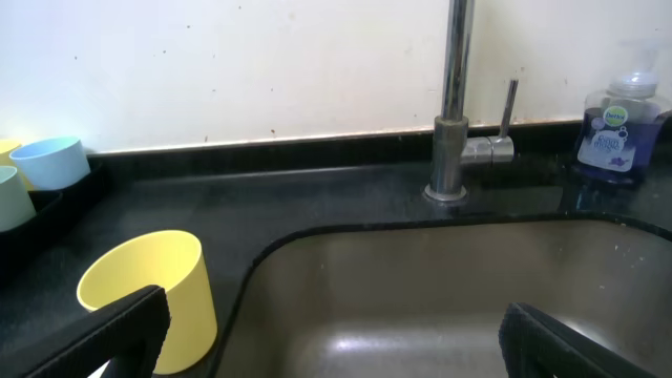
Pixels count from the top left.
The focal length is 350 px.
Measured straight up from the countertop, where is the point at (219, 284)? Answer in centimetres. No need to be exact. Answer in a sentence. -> It's 0 centimeters up.
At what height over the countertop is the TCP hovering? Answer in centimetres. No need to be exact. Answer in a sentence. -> The drop is 16 centimeters.
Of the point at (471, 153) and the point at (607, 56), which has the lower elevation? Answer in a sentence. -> It's the point at (471, 153).
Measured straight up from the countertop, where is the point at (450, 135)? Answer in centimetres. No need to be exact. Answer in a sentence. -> It's 8 centimeters up.
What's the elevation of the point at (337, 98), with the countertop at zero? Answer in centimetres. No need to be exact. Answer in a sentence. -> It's 10 centimeters up.
